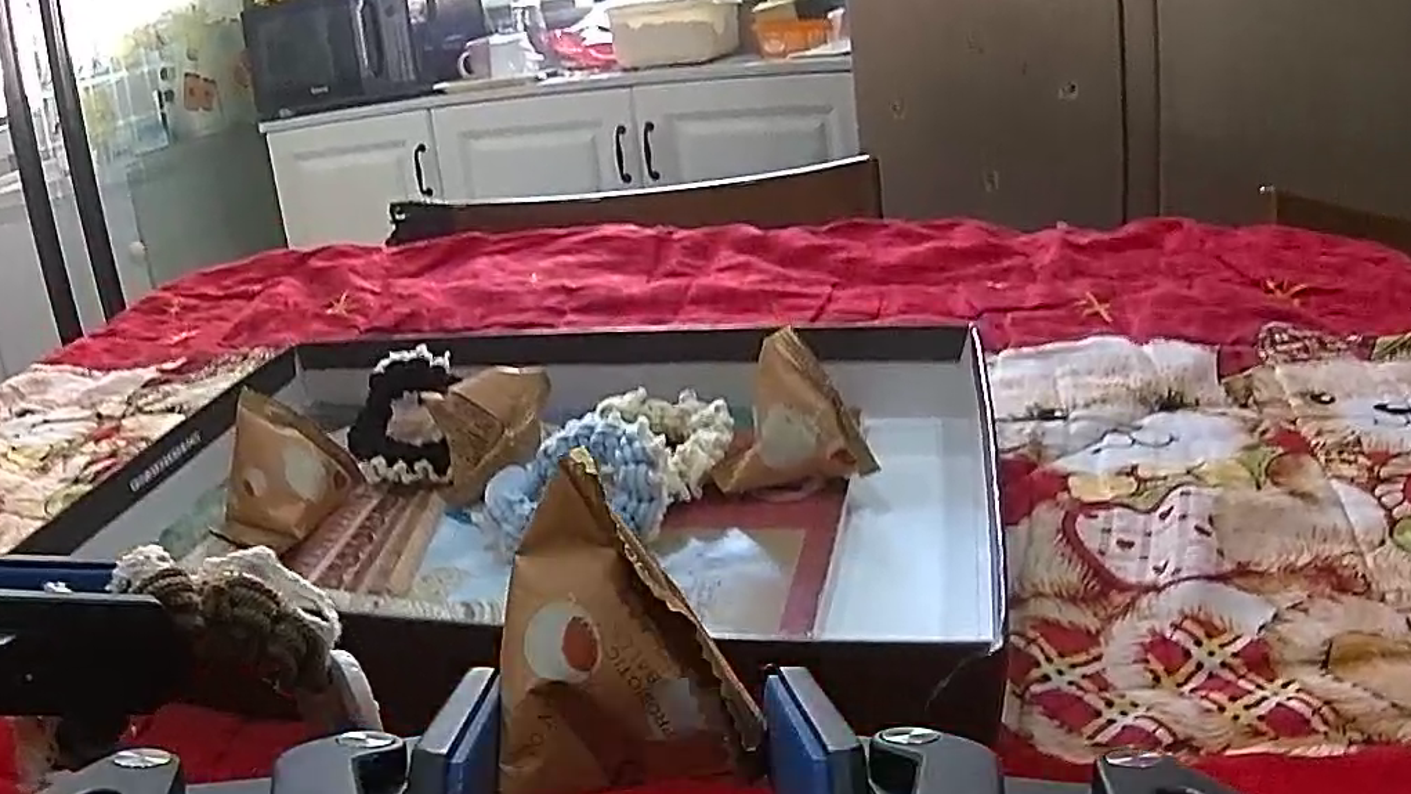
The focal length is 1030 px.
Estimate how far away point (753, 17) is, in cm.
202.4
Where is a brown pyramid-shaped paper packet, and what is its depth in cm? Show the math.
Pixel: (618, 692)
Endpoints: (570, 454), (634, 783)
Size in the image = sqrt((634 - 570)^2 + (783 - 454)^2) = 335 px
Physical size ≈ 4.7 cm
Distance = focal length * physical size / size in the image = 1030 * 4.7 / 335 = 14.5 cm
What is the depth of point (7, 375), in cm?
253.7
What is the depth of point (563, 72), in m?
1.989
